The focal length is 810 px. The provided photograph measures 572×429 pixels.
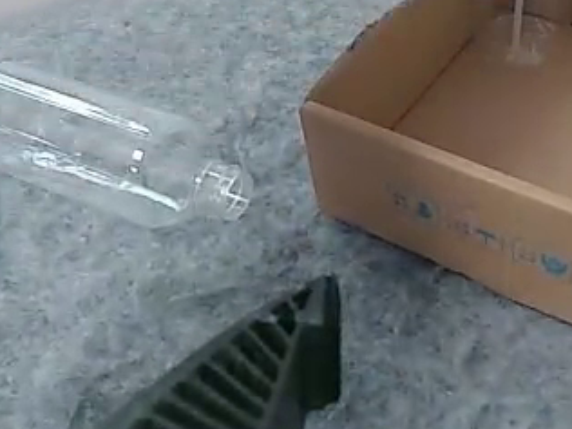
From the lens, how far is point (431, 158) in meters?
0.285

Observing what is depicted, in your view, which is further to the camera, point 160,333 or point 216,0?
point 216,0

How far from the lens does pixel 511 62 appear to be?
0.402 metres

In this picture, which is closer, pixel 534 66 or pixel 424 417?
pixel 424 417

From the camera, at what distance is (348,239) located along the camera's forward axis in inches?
13.15

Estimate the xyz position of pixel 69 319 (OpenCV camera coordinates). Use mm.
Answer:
(-81, 39, 333)

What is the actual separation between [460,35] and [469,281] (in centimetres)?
14.9

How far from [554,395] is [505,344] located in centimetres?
2.5

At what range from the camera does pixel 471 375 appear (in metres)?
0.286

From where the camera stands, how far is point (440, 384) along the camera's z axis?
11.30 inches

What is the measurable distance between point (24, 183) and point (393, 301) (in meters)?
0.175

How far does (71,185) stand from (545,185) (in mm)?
208

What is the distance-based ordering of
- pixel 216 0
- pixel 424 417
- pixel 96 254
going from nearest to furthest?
pixel 424 417 → pixel 96 254 → pixel 216 0

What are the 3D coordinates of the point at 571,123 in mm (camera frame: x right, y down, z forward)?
(134, -42, 369)

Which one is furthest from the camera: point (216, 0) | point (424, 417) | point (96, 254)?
point (216, 0)

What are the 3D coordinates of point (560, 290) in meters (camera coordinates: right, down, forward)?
(0.098, 0.028, 0.285)

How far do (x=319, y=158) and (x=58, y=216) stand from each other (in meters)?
0.118

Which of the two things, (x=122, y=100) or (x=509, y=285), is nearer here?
(x=509, y=285)

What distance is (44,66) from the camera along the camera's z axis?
0.427 meters

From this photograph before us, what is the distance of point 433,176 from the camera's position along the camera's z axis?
0.948 ft

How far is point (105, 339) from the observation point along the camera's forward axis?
0.325 meters

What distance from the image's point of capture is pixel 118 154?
0.381 m

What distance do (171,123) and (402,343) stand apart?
6.20 inches
